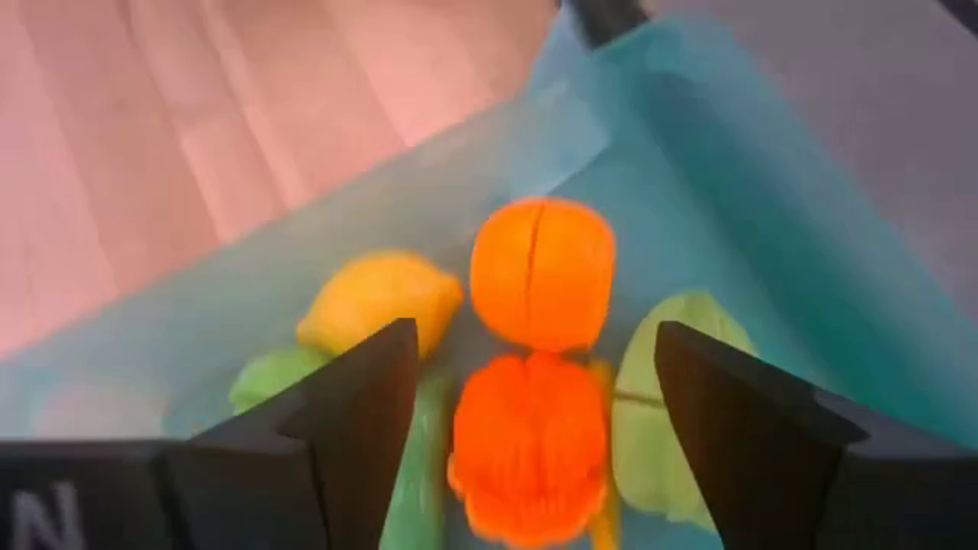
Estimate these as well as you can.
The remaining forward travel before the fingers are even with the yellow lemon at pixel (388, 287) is 5.9 cm.
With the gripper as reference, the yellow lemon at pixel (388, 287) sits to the left.
